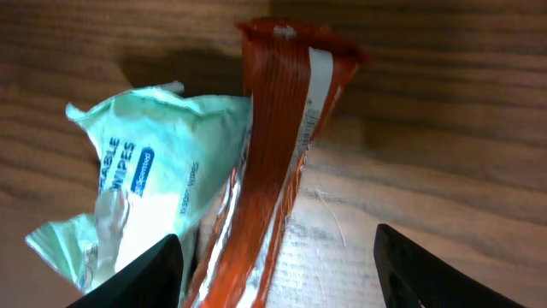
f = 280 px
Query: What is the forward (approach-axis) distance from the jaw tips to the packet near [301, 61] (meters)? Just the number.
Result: 0.028
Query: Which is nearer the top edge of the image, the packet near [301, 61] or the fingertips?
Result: the packet near [301, 61]
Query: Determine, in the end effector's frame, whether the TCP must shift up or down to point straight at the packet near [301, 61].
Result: up
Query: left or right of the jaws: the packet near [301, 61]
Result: right
